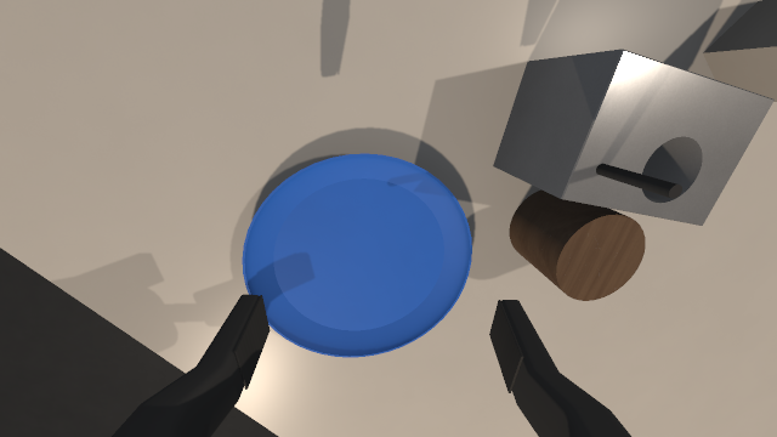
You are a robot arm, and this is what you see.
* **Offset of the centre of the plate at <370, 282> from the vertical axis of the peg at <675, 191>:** 114 mm
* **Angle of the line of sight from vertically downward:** 23°
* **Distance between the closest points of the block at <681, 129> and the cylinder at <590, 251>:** 5 mm
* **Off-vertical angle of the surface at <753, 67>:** 0°
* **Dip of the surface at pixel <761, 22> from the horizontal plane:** 90°
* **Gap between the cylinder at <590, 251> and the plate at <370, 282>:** 29 mm
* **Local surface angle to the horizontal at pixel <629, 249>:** 0°
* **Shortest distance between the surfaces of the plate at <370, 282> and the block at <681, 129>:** 29 mm
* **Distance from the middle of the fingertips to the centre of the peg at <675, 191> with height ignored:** 103 mm
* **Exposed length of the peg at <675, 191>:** 32 mm
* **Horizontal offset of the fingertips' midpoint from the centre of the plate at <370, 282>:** 22 mm
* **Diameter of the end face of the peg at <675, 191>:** 5 mm
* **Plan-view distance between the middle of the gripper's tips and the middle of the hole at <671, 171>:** 134 mm
